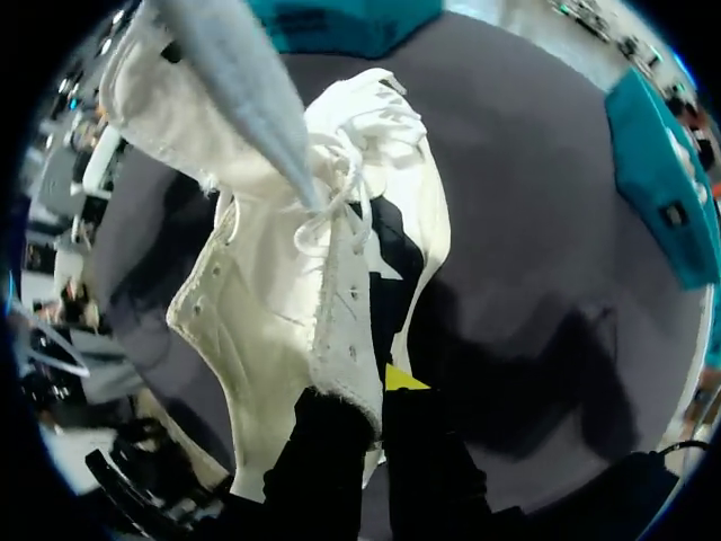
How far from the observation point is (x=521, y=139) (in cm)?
21.3

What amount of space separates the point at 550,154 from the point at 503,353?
0.247 m

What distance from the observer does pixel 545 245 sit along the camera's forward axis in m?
0.202

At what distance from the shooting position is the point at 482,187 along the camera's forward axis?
0.698 ft

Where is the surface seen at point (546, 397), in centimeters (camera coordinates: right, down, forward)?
(19.0, 13.3, 18.7)

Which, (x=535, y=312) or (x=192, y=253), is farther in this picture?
(x=192, y=253)

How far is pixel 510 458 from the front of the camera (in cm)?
18.3

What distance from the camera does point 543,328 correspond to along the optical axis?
0.641 ft

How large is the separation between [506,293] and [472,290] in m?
0.036

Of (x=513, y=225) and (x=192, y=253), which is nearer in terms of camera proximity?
(x=513, y=225)

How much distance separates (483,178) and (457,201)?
1.68 inches

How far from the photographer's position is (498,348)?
0.199 meters

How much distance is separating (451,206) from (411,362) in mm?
152

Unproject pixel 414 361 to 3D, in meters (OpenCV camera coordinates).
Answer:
(0.035, 0.077, 0.206)

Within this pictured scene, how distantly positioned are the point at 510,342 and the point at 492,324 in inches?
1.13

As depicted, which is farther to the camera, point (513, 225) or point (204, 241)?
point (204, 241)

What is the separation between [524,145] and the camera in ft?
0.695

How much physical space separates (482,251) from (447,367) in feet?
0.374

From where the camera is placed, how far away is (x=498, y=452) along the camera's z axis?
0.612ft

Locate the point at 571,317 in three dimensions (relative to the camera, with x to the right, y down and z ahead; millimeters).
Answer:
(215, 44, 192)

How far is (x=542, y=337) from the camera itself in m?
0.195
